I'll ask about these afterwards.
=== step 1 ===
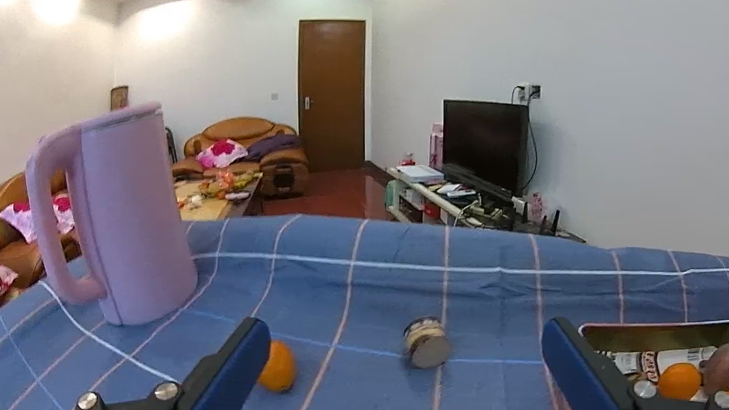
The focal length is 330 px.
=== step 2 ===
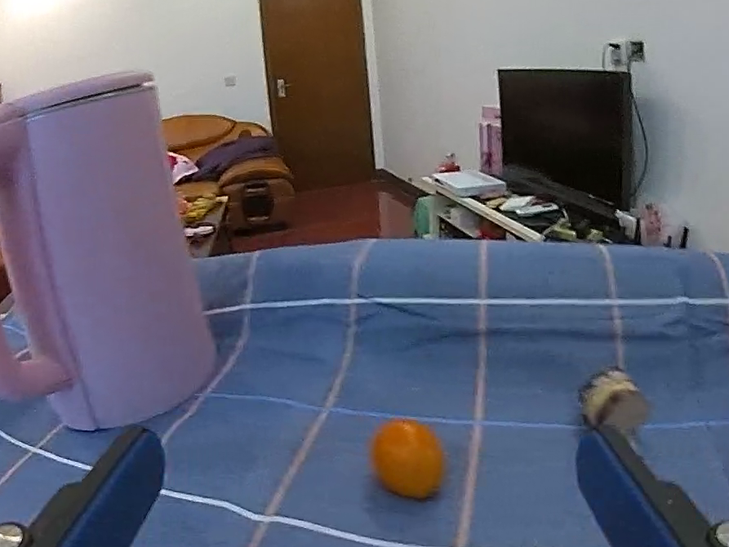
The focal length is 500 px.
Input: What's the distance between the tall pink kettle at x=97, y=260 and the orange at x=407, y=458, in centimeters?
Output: 20.1
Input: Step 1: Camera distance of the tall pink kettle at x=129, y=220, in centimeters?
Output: 23.2
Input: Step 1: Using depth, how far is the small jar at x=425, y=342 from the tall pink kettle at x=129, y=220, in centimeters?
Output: 29.3
